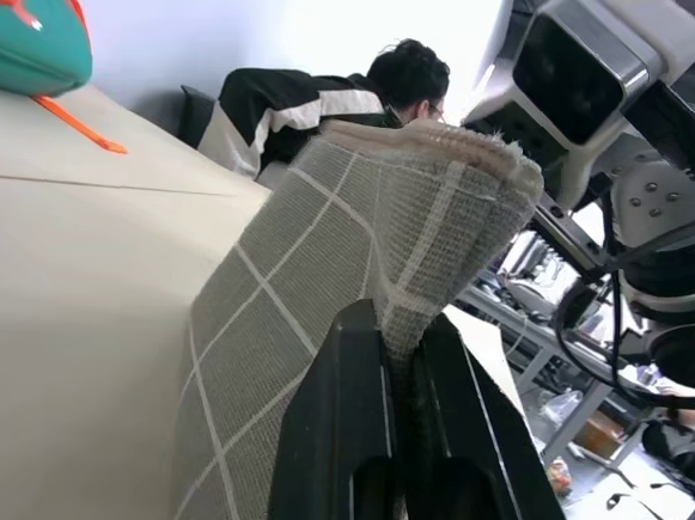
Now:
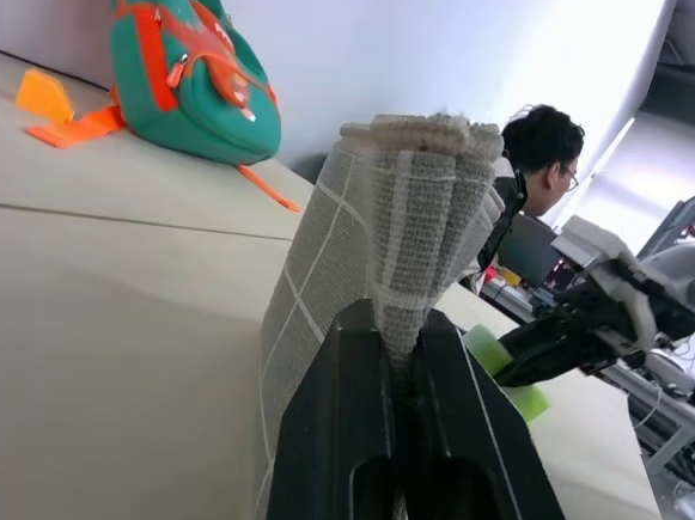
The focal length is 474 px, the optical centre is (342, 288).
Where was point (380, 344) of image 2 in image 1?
on the gripper
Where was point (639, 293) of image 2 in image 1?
hidden
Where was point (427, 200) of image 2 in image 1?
moved
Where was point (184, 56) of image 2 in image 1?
out of view
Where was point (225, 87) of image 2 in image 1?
out of view
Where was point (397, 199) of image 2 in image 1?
moved
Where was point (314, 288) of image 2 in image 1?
moved
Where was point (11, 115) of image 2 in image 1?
out of view
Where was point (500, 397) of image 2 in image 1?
on the gripper
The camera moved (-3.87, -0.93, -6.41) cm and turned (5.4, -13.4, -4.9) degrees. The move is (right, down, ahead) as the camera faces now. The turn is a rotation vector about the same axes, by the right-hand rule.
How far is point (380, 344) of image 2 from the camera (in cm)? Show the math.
In image 1: it moves with the camera, so can't triangulate
Estimated depth ~ 6.9 cm
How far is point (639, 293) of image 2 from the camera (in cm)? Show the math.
In image 1: hidden, so can't triangulate
Estimated depth ~ 28.9 cm
